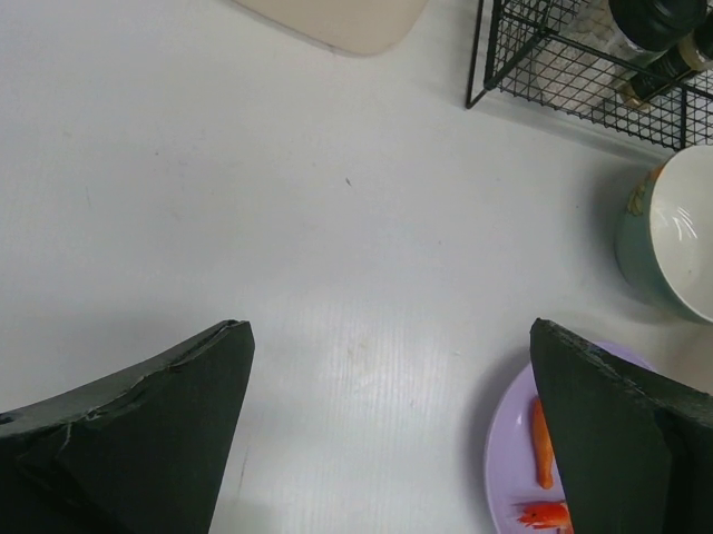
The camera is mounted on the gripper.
Distance (the white bowl near (712, 234), the surface at (579, 309)): 0.16 meters
distance from the surface at (42, 197) to the surface at (491, 426): 0.36 meters
farther item, the white bowl near (712, 234) vs the surface at (68, 66): The white bowl near (712, 234)
the surface at (245, 417) to the surface at (68, 66) dist: 0.28 meters
distance camera to the surface at (579, 309): 0.41 meters
the surface at (498, 454) depth value: 0.36 meters
farther from viewpoint the surface at (245, 417) vs the surface at (589, 474): The surface at (245, 417)
